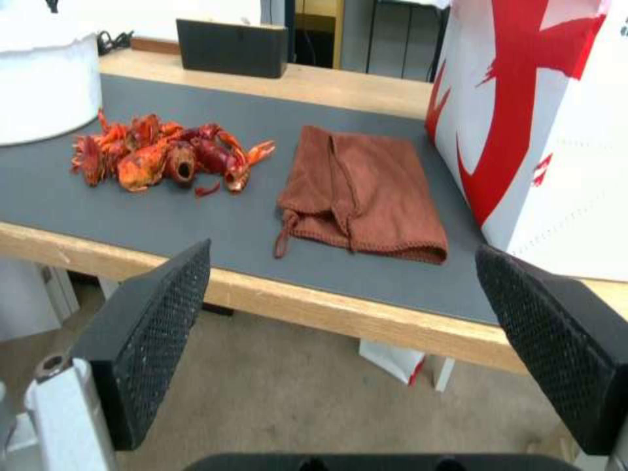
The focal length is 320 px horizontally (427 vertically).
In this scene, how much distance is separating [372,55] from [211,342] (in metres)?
2.12

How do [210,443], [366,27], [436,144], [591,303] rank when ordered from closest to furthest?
[591,303] → [436,144] → [210,443] → [366,27]

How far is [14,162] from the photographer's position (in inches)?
14.83

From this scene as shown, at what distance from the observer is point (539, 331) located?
0.09 meters

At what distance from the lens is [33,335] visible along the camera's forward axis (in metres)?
1.14

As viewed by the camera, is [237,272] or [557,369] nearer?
[557,369]

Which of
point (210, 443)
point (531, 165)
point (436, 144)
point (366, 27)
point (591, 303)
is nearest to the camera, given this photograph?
point (591, 303)

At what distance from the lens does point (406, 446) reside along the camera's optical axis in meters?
0.95

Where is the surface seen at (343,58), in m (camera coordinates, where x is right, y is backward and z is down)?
(0.231, -2.620, -1.132)

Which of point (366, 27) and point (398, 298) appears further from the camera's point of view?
point (366, 27)

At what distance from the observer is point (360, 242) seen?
11.64 inches

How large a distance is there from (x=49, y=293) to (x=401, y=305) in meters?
1.33

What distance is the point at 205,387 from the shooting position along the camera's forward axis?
3.444 ft

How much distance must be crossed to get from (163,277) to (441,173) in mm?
409

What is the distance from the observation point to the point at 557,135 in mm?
239

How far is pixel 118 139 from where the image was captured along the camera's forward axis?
1.269 ft

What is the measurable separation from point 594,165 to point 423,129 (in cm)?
31.5

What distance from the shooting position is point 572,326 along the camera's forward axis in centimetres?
7.8

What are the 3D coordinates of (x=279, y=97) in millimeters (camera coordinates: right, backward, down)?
(-70, -613, -208)

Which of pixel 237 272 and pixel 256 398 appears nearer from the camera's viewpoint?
pixel 237 272

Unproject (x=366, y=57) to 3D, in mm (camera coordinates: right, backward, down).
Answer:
(408, -2583, -1120)

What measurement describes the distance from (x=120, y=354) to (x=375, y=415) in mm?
1051

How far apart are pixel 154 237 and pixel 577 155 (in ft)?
1.17
